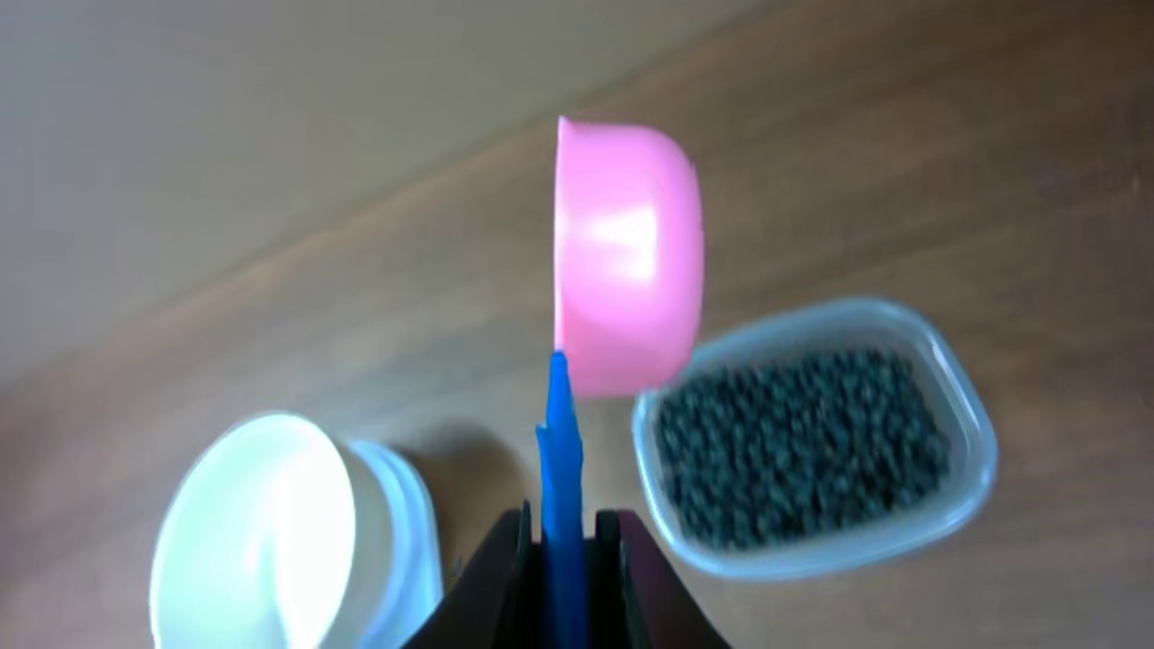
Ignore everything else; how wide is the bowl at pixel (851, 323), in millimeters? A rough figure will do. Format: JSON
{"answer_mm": 159}

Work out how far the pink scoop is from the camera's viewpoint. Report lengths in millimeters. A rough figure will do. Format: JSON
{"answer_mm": 140}

